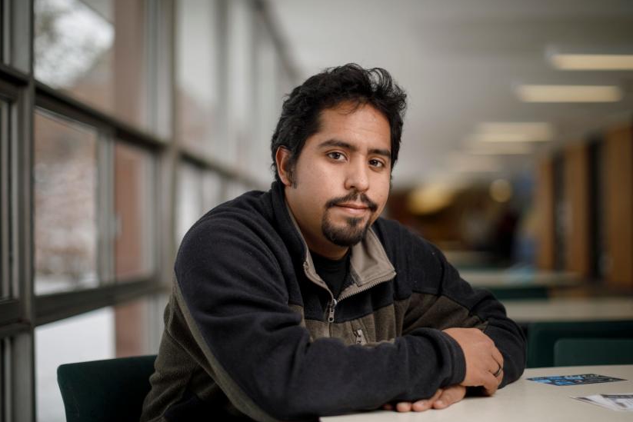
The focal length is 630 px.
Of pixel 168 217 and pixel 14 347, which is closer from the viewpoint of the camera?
pixel 14 347

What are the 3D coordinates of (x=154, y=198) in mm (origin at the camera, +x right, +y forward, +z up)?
(-1049, 4137, 80)

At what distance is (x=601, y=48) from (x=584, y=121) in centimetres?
661

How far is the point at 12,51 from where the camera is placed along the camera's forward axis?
2.23 meters

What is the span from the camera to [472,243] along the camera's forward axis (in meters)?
27.7

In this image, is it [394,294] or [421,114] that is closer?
[394,294]

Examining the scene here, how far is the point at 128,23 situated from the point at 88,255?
1.45 metres

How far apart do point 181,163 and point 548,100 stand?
5569 mm

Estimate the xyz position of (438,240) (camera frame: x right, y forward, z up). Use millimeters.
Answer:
(5880, 30270, -1451)

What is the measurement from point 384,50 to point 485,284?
402cm

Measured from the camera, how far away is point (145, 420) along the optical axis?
1.50m

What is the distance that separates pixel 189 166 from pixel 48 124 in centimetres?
210

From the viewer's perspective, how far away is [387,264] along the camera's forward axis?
1703 mm

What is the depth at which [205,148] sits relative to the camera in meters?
5.40

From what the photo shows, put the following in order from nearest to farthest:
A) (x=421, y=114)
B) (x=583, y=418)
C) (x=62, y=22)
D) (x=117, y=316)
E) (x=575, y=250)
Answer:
(x=583, y=418) < (x=62, y=22) < (x=117, y=316) < (x=421, y=114) < (x=575, y=250)

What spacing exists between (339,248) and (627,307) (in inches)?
99.7

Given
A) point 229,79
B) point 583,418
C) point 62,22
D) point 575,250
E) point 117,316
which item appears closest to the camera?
point 583,418

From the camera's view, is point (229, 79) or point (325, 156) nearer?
point (325, 156)

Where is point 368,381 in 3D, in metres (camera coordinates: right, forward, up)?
(0.10, 1.21, -0.33)

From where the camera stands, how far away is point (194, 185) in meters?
5.11

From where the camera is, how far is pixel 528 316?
3103mm

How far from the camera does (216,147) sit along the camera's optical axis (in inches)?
220

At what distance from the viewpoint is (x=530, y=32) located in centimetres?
649
